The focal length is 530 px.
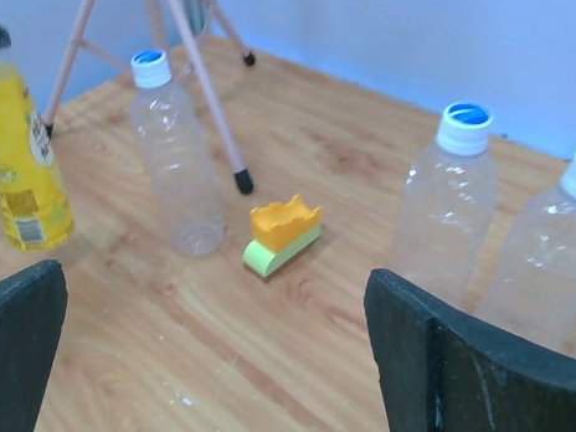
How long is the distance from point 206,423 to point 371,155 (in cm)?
38.1

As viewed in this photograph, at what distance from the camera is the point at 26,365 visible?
0.387 feet

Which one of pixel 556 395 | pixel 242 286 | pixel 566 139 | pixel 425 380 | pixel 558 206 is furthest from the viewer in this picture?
pixel 566 139

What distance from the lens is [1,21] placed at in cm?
70.1

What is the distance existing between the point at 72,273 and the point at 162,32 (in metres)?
0.314

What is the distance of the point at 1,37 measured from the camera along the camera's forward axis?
0.381 metres

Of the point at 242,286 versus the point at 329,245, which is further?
the point at 329,245

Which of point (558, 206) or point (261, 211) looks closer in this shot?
point (558, 206)

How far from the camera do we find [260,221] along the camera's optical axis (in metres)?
0.504

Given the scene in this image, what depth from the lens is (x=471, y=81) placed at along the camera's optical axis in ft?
2.291

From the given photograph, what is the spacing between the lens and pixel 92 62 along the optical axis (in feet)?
2.720

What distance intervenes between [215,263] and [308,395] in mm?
170

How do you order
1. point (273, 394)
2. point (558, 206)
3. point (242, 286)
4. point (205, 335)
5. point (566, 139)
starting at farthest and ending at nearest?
point (566, 139) > point (242, 286) > point (205, 335) > point (273, 394) > point (558, 206)

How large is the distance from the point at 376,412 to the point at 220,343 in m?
0.144

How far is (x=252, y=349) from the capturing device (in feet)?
1.539

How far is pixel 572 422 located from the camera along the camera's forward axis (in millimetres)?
59

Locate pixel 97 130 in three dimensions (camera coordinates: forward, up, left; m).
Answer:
(0.733, 0.121, 0.272)

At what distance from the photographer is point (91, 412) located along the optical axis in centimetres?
42.7

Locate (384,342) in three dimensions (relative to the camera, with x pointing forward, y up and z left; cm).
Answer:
(13.0, -3.0, -2.2)

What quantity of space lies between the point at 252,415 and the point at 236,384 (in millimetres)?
31

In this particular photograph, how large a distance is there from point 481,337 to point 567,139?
64.5 centimetres

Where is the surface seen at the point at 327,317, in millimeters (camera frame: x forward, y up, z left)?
(493, -92, -34)
